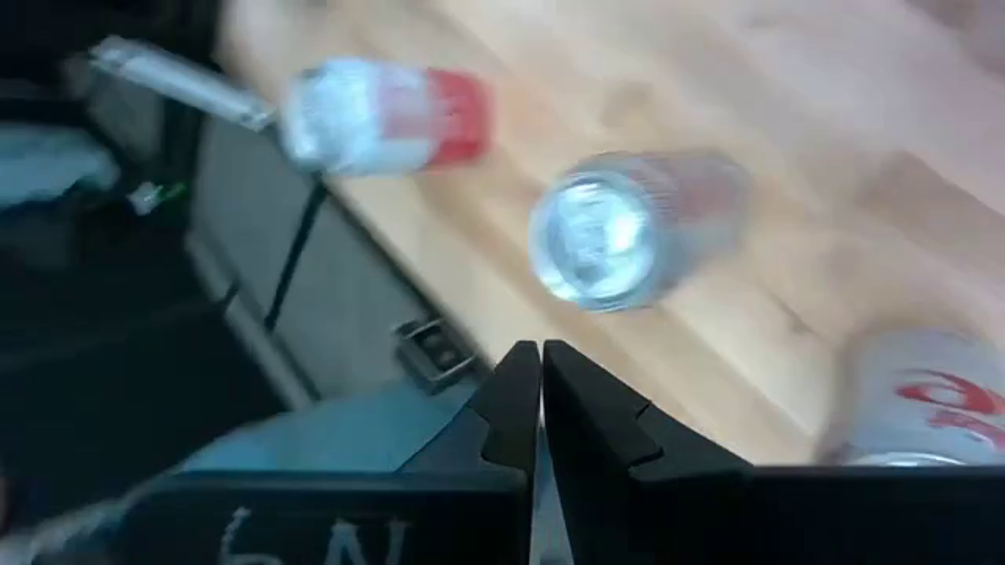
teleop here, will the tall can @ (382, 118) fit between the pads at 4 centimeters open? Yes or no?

No.

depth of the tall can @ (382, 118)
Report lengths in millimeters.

276 millimeters, roughly.

